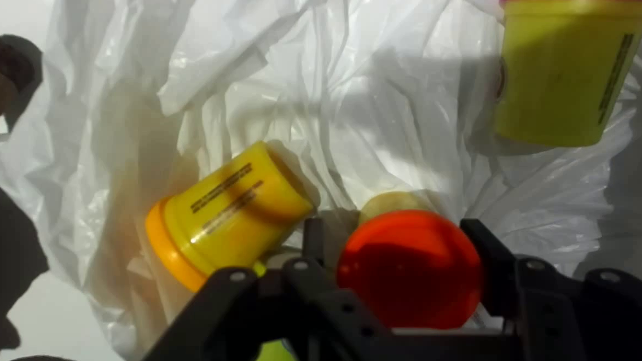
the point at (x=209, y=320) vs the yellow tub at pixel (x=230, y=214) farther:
the yellow tub at pixel (x=230, y=214)
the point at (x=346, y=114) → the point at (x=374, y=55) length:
0.03 m
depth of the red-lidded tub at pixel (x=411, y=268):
0.14 m
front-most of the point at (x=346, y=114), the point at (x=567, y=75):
the point at (x=567, y=75)
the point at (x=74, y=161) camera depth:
0.14 m
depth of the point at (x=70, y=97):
0.14 m
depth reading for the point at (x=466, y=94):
0.17 m
